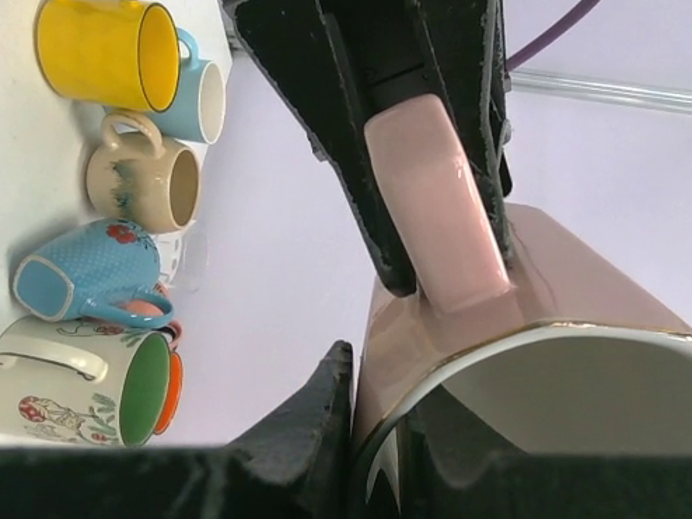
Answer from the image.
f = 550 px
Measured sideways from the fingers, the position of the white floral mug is 236 mm left.
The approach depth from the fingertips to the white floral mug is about 129 mm.
